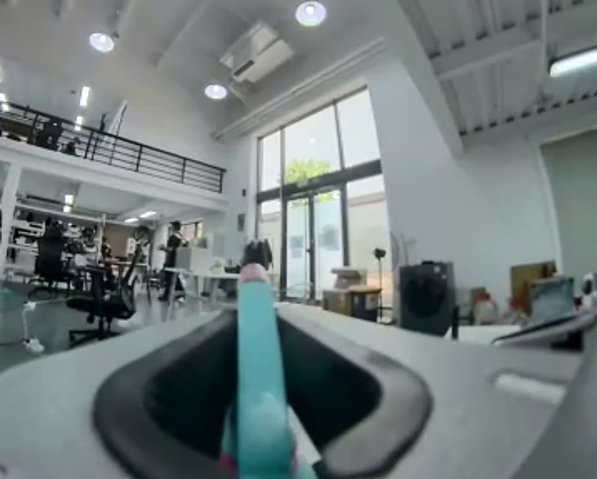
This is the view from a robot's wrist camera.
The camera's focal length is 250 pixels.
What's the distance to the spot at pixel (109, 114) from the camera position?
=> The depth is 480.5 centimeters.
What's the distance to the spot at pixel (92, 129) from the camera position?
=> The depth is 368.2 centimeters.
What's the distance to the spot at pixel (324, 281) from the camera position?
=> The depth is 484.8 centimeters.
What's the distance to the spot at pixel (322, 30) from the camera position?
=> The depth is 404.2 centimeters.
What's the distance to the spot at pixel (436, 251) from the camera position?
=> The depth is 352.3 centimeters.
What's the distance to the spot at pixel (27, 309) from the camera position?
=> The depth is 186.8 centimeters.
